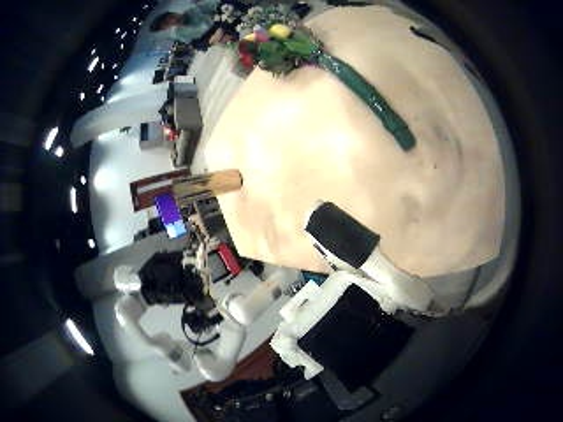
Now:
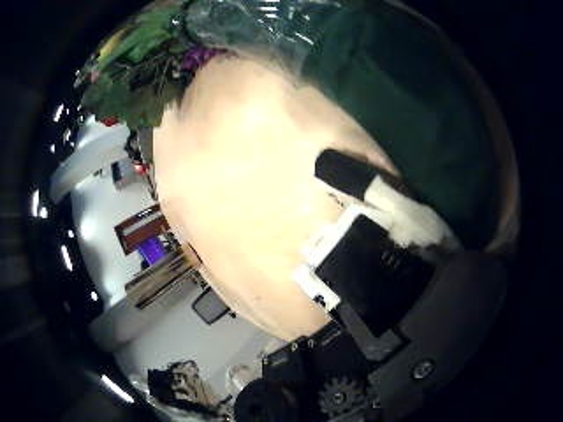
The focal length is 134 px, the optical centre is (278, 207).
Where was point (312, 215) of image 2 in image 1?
[339, 112]
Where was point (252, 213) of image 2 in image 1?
[317, 116]
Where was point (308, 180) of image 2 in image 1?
[339, 103]
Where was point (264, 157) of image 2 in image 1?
[327, 98]
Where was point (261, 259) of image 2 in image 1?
[314, 139]
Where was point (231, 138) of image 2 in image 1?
[316, 92]
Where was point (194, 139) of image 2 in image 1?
[293, 91]
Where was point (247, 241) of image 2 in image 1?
[309, 131]
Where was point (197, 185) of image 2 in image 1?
[285, 110]
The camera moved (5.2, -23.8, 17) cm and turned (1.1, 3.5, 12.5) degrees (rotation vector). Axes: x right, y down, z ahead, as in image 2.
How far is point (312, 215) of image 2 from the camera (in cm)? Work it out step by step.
Match in image 1: (339, 112)
Lens distortion: too large to triangulate
Estimated depth ~ 8.6 cm
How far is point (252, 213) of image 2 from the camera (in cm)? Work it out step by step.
Match in image 1: (317, 116)
Lens distortion: too large to triangulate
Estimated depth ~ 12.1 cm
